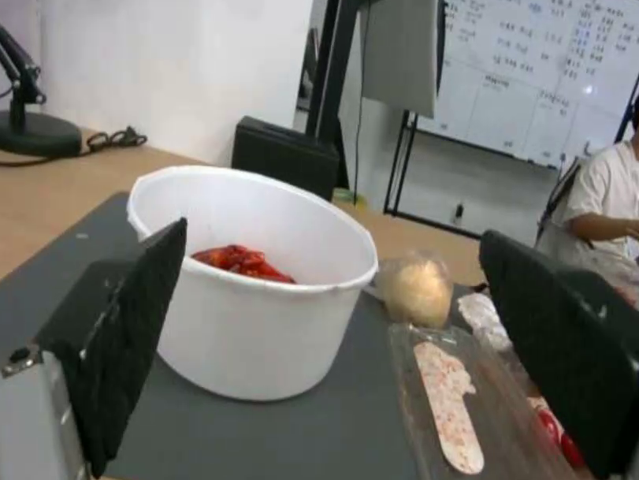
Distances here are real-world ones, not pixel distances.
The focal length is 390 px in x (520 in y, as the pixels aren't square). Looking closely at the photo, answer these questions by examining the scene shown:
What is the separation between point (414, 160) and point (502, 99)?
2.343ft

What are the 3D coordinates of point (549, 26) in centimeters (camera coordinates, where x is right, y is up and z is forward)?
(163.0, 113.7, 278.6)

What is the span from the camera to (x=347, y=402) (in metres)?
0.34

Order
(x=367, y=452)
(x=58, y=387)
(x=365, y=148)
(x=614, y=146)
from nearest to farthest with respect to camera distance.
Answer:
(x=58, y=387) < (x=367, y=452) < (x=614, y=146) < (x=365, y=148)

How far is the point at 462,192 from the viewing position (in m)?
3.29

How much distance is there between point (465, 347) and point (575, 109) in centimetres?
320.5

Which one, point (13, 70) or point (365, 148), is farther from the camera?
point (365, 148)

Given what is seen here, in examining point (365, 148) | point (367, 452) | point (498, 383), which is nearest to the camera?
point (367, 452)

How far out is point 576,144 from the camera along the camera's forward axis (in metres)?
3.08

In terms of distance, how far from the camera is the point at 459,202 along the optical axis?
330.9 centimetres

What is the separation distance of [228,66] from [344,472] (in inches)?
27.86

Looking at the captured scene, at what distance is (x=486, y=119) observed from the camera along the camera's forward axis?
2966mm

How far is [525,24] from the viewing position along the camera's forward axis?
277.5 cm

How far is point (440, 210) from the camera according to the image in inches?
130.51

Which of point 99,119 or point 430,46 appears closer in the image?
point 99,119

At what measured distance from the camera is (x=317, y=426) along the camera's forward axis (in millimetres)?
309

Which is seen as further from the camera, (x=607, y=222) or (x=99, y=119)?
(x=607, y=222)

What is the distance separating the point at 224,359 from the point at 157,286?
0.629 feet

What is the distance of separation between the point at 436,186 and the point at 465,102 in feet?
1.83

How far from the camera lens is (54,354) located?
0.07 meters

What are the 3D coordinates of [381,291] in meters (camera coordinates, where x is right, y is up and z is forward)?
(0.078, -0.048, 0.486)

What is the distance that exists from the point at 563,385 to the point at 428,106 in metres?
1.87

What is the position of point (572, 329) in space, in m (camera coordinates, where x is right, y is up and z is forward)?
(0.055, -0.015, 0.086)
